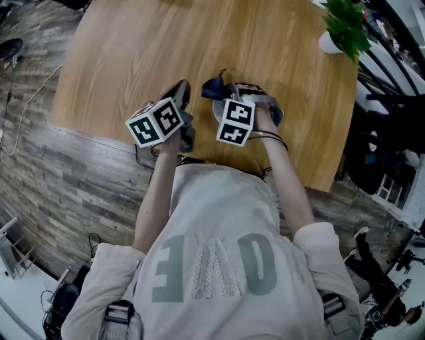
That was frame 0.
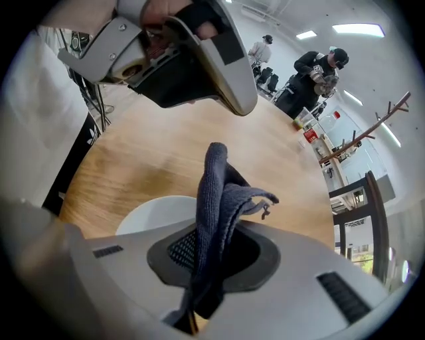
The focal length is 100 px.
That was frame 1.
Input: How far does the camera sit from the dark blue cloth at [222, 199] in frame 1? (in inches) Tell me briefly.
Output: Maybe 3.6 in.
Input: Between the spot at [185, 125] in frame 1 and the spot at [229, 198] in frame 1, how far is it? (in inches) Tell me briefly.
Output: 6.2 in
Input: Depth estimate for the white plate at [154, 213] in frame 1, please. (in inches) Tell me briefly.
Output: Close to 3.7 in.
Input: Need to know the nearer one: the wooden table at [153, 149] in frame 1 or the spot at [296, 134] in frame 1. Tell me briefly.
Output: The wooden table at [153, 149] in frame 1, it seems.
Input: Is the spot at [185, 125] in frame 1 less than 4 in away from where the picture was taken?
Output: no
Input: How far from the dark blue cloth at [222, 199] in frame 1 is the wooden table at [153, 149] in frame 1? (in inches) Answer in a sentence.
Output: I get 4.9 in.
